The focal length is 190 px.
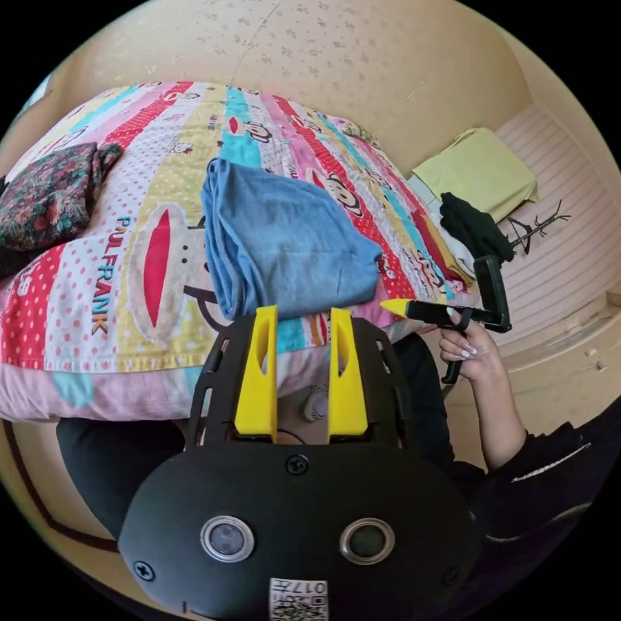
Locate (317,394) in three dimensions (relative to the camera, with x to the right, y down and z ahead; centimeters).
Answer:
(3.1, 34.3, 75.5)

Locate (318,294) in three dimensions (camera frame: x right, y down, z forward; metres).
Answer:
(0.010, -0.020, 0.253)

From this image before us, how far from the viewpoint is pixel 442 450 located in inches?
9.93

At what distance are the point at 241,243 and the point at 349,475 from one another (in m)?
0.226

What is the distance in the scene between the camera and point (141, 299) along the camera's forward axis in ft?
0.488

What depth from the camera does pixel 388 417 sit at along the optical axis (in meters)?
0.064

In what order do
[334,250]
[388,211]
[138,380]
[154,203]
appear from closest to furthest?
[138,380]
[154,203]
[334,250]
[388,211]

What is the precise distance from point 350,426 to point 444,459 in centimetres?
36.7

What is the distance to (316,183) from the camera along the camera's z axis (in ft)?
1.418

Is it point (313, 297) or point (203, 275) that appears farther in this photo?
point (313, 297)

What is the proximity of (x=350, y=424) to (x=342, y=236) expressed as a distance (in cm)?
32.7

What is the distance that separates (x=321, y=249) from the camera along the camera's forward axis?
293 mm

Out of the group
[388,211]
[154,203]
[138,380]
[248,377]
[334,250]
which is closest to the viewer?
[248,377]

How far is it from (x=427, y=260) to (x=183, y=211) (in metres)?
0.665

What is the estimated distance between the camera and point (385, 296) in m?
0.347

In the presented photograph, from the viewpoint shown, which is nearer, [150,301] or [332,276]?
[150,301]

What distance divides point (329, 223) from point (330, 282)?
0.440 feet

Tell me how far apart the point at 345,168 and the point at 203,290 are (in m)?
0.648

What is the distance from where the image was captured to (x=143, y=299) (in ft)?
0.493

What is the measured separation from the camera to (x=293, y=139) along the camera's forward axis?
0.510 meters

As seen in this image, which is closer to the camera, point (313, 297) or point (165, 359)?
point (165, 359)

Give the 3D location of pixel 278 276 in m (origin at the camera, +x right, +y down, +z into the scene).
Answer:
(-0.039, -0.042, 0.233)

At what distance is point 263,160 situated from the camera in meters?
0.369
